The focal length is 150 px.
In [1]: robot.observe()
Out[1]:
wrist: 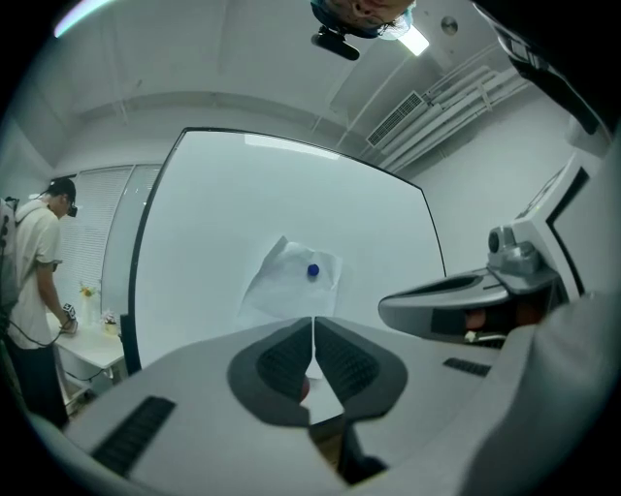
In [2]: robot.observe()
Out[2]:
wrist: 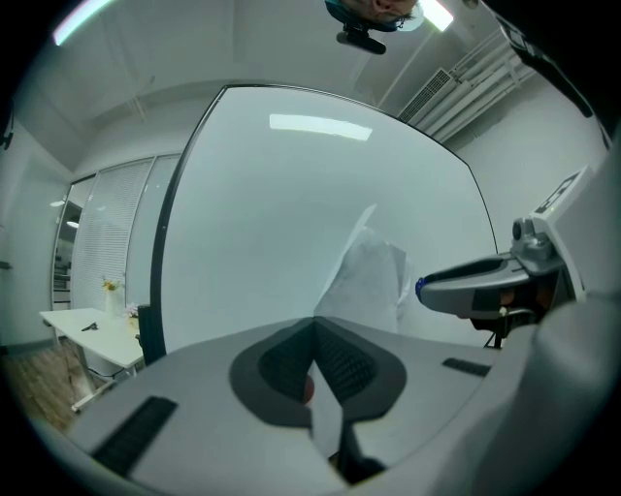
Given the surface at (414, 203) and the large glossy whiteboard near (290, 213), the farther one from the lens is the surface at (414, 203).
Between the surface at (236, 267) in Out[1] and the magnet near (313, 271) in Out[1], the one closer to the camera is the surface at (236, 267) in Out[1].
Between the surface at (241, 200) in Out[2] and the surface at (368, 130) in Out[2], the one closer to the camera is the surface at (241, 200) in Out[2].
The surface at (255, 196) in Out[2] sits 21.6 centimeters from the camera.
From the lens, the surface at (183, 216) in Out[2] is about 18.3 centimeters away.
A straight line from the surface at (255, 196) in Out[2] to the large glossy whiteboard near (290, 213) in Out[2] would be 6.2 centimeters long.
